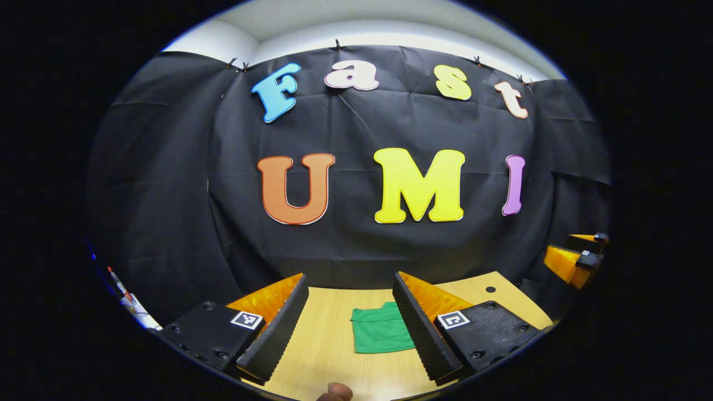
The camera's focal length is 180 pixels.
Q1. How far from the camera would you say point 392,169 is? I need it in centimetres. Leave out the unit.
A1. 58.7

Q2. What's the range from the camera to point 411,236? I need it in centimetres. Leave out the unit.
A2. 60.4

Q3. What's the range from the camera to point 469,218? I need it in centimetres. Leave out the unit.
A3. 58.4

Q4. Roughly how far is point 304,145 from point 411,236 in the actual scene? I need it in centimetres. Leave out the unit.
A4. 54.0

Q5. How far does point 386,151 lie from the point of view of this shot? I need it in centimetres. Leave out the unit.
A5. 58.4

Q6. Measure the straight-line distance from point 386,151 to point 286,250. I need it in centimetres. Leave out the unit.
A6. 55.8

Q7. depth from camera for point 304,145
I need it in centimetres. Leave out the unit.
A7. 60.3

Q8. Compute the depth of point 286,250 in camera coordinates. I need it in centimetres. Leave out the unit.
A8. 63.6

